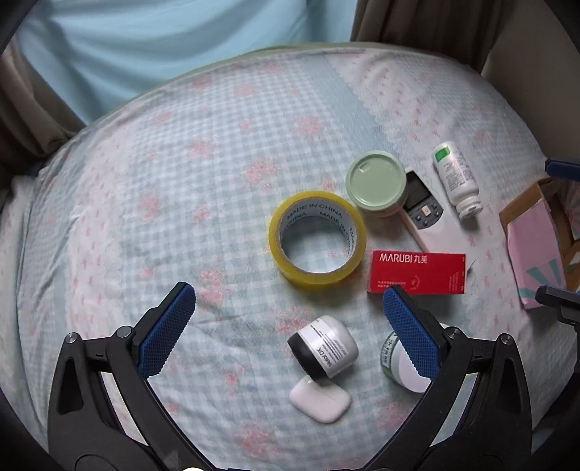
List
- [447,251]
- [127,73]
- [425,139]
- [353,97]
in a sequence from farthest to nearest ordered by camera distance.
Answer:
[127,73]
[353,97]
[425,139]
[447,251]

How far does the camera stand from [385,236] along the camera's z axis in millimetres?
245

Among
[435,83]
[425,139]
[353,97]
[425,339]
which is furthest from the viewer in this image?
[435,83]

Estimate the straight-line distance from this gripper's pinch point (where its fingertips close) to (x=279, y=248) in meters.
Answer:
0.079

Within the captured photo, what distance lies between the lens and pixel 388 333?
0.659 ft

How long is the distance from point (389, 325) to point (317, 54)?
0.532 meters

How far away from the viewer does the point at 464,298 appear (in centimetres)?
20.4

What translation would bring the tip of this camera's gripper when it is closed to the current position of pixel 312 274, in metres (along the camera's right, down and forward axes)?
(0.020, 0.012, 0.067)

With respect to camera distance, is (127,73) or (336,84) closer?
(336,84)

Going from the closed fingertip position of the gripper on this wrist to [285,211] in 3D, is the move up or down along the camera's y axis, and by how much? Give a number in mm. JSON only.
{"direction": "up", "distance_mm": 45}

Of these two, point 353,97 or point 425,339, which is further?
point 353,97

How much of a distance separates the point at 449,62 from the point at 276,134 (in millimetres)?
641

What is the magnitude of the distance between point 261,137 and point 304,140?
6.3 centimetres

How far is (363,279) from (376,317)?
45 mm

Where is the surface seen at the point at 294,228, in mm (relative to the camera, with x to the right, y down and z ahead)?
(4, 6, 255)

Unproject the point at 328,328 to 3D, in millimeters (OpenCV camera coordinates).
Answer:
(31, 88, 170)

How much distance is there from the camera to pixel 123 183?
30.1cm

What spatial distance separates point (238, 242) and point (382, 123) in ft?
0.936

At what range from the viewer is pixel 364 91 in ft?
1.159

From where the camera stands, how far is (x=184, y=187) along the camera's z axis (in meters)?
0.285

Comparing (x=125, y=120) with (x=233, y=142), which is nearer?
(x=233, y=142)

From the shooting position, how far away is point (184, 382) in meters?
0.184

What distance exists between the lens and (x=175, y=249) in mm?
250

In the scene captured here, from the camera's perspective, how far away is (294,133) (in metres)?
0.312

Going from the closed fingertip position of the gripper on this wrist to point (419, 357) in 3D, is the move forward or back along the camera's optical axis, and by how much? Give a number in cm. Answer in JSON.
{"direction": "back", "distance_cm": 6.6}

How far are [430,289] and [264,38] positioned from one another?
85.6 centimetres

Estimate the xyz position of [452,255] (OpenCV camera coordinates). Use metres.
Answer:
(0.161, 0.033, 0.178)
